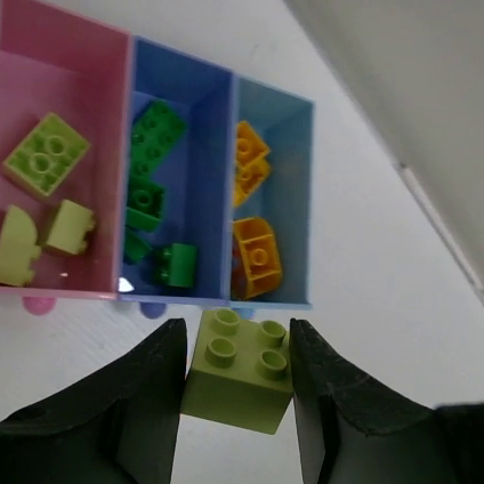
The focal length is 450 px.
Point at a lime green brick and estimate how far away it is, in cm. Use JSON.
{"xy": [240, 378], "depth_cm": 12.7}
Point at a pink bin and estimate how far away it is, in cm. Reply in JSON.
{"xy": [56, 69], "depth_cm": 31.4}
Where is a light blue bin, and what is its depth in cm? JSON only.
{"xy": [288, 188], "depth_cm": 37.4}
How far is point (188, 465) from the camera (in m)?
0.36
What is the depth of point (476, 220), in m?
0.55
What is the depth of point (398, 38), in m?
0.43
